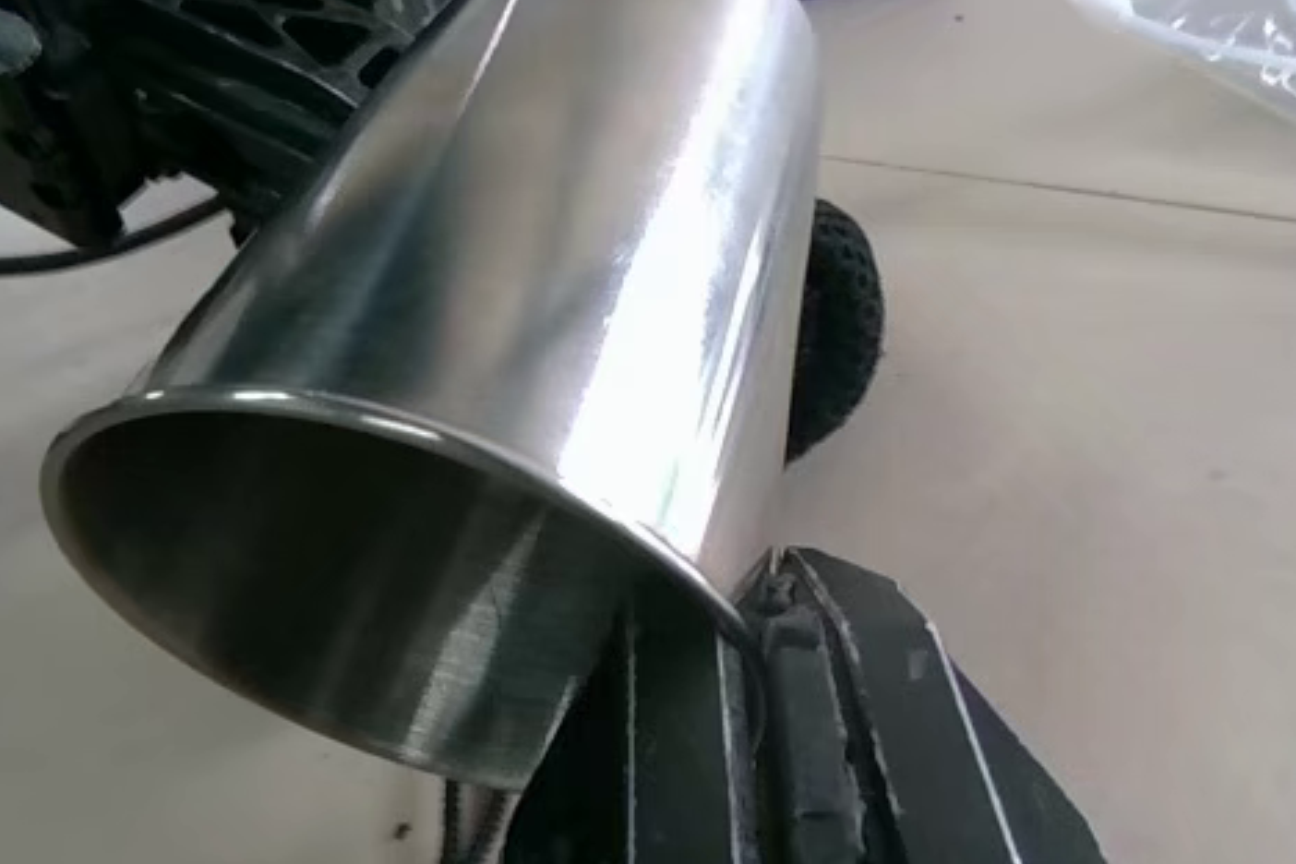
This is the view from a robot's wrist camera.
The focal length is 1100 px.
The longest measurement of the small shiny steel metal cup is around 9.1 centimetres.
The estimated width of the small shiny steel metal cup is 4.7 centimetres.
